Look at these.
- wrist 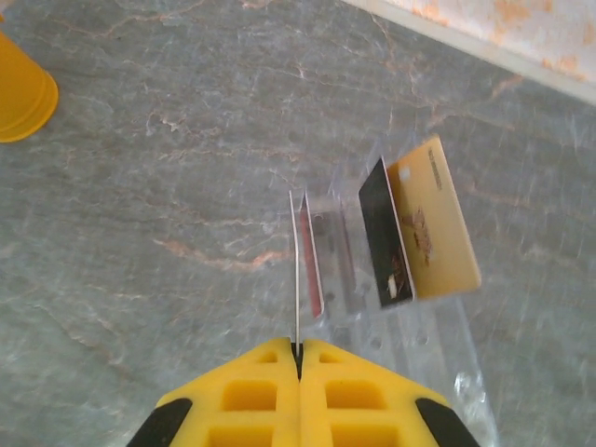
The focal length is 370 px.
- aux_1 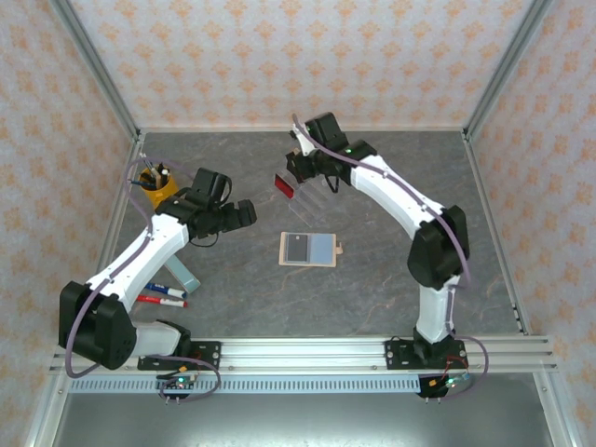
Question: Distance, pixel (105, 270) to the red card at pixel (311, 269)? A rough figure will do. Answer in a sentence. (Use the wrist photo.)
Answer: I'd say 0.18 m.

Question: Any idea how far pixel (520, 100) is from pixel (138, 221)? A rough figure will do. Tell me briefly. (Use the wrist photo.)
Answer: 0.37 m

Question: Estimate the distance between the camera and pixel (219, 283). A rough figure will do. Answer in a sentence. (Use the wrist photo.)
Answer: It's roughly 0.30 m from the lens.

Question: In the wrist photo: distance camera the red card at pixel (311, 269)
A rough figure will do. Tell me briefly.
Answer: Maybe 0.29 m.

